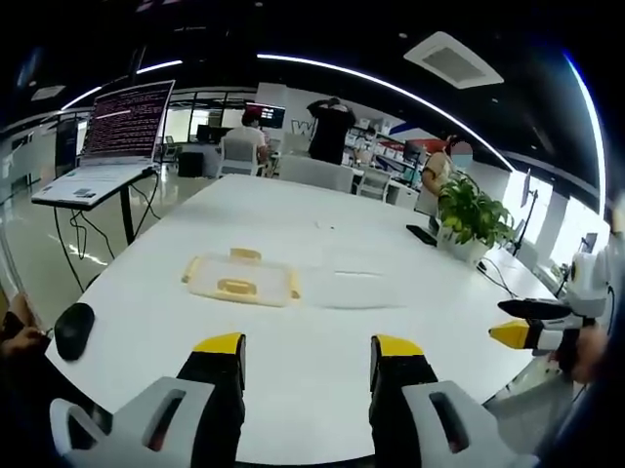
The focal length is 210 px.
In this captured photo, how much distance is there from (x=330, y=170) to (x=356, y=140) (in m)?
4.278

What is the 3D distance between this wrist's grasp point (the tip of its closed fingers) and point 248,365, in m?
0.145

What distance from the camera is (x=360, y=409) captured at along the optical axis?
0.174m

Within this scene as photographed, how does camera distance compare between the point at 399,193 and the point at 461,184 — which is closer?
the point at 461,184

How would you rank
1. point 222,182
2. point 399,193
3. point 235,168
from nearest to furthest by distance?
point 222,182
point 235,168
point 399,193

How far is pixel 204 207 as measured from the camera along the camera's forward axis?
1.937 ft

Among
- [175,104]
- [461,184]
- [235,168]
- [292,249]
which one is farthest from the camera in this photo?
[175,104]

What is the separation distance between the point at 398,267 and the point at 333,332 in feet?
1.002

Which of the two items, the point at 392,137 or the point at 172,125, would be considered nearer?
the point at 172,125

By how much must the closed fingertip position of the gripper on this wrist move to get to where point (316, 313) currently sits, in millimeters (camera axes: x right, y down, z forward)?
(15, 63, 188)

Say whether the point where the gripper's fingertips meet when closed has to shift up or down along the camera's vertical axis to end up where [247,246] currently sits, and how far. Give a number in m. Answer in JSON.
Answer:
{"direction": "up", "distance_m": 0.040}

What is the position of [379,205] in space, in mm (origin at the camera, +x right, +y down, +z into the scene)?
(407, -209, 1138)

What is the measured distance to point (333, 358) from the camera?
0.241 m

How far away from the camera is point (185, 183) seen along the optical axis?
3.354 meters

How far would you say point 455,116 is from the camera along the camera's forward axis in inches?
123.75

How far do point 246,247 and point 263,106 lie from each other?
3271 mm

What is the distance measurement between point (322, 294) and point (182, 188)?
3.720 metres

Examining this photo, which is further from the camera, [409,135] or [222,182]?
[409,135]

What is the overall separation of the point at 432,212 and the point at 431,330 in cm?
149.7

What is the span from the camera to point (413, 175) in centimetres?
411.9

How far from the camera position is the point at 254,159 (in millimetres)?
2290

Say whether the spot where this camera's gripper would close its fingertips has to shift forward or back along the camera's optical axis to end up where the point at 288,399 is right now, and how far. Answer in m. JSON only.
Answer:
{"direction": "forward", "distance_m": 0.053}

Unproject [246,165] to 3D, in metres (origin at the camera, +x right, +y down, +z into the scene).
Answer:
(-0.761, -0.928, 2.322)

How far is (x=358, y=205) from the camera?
1.006 m

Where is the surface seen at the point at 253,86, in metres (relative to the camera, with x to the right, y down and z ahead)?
(-1.465, -4.090, 4.167)

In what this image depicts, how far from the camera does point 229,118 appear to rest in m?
4.469

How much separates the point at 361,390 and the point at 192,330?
23.0 cm
